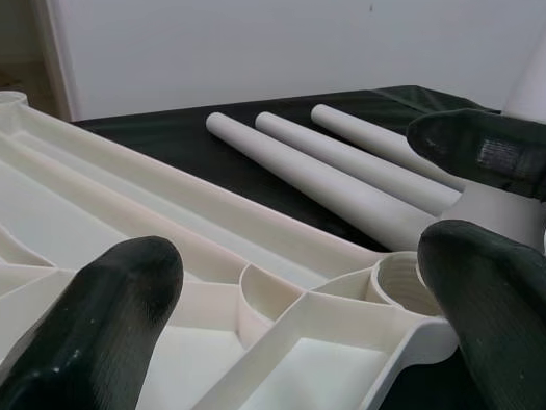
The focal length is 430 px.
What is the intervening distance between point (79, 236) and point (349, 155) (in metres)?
0.24

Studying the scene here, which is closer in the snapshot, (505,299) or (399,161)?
(505,299)

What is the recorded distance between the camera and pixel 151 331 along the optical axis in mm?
85

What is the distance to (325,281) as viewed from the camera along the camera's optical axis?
9.87 inches

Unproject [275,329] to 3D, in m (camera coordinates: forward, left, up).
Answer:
(0.194, -0.001, -0.057)

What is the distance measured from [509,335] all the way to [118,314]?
66mm

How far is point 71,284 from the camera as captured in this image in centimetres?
7.2

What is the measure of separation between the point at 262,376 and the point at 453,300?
0.395ft

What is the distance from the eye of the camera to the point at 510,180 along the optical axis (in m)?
0.16

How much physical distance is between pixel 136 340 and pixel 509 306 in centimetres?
6.5

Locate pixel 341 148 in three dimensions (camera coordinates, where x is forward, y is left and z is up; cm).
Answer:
(40.0, -6.4, 5.4)

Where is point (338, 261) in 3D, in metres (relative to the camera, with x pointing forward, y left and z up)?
(0.246, -0.038, -0.033)

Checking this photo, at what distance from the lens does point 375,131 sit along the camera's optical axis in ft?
1.41

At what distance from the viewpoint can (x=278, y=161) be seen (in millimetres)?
367

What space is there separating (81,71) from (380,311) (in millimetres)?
545

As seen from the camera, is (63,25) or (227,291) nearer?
(227,291)

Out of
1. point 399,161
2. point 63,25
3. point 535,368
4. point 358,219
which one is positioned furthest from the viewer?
point 63,25

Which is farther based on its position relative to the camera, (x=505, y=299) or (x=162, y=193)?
(x=162, y=193)

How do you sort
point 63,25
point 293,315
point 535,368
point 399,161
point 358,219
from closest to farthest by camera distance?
1. point 535,368
2. point 293,315
3. point 358,219
4. point 399,161
5. point 63,25

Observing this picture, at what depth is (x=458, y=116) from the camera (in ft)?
0.56

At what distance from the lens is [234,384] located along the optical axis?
180 mm

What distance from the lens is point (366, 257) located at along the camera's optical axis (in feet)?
0.76

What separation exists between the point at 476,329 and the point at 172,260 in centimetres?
6.4
